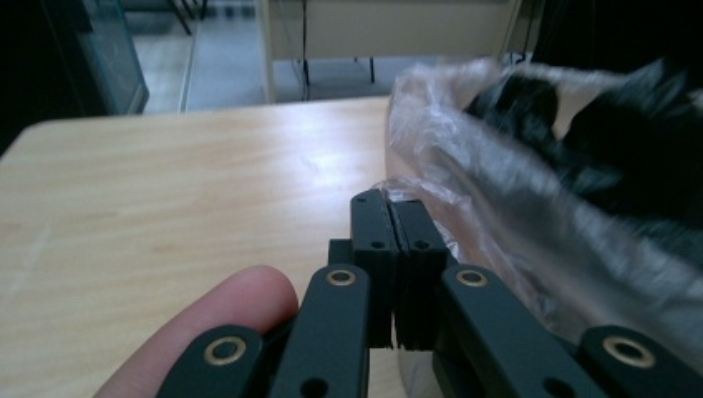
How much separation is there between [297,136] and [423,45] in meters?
1.465

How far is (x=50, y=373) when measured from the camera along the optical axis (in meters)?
0.209

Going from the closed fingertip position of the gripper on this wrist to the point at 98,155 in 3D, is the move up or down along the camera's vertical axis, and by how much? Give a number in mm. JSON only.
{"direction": "up", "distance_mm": 55}

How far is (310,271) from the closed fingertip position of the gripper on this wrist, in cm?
17.8

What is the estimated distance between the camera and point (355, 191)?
36.0 cm

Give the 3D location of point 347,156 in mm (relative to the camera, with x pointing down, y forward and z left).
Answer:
(-48, 408, 5)

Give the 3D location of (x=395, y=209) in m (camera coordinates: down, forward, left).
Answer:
(0.003, 0.101, -0.012)

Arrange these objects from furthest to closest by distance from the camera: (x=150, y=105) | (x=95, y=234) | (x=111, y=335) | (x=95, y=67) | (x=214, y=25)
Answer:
(x=214, y=25) → (x=150, y=105) → (x=95, y=67) → (x=95, y=234) → (x=111, y=335)

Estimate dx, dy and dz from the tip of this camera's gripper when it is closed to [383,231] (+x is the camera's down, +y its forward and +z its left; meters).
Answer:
(0.000, -0.026, 0.002)

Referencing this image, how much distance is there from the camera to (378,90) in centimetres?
221.6

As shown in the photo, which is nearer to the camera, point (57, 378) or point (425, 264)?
point (425, 264)

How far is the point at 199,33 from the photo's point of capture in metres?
2.819

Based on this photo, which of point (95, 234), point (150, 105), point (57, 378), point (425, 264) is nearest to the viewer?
point (425, 264)

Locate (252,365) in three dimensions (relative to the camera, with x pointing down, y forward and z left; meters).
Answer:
(0.024, 0.052, 0.014)

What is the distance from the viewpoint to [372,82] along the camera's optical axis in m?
2.302

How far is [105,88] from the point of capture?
1229 millimetres

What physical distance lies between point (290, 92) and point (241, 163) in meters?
1.847

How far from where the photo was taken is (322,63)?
250.3 cm

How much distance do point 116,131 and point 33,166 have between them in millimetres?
88

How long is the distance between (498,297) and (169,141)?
1.402 feet

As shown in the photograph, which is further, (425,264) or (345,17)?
(345,17)

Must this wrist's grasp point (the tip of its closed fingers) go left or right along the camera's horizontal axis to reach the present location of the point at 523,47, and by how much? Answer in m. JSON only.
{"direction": "right", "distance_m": 0.858}

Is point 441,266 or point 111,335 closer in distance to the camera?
point 441,266

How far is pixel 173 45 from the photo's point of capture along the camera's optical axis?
2.587 meters

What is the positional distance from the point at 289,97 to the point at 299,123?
169.8 centimetres

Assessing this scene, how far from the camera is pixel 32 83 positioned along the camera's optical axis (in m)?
1.021

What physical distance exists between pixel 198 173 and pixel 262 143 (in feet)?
0.277
